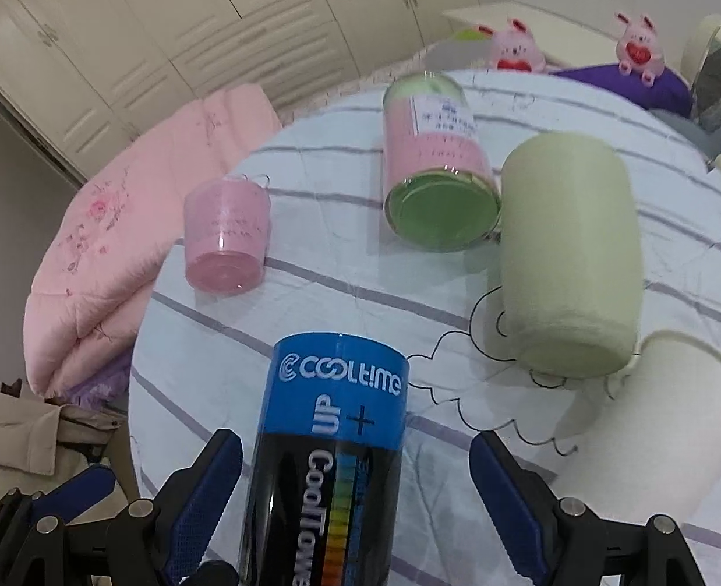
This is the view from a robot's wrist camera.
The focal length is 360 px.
the round striped table at <302, 304> distance to camera - 23 cm
pink cup position in the image - <226, 235>
straight-line distance the surface at <367, 377> to the surface at <646, 322> - 16 cm
camera range to the surface at <250, 168> - 35 cm
extra camera distance the surface at <228, 97> compared to the pale green cup at <570, 258> - 104 cm
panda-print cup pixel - no panda-print cup in view
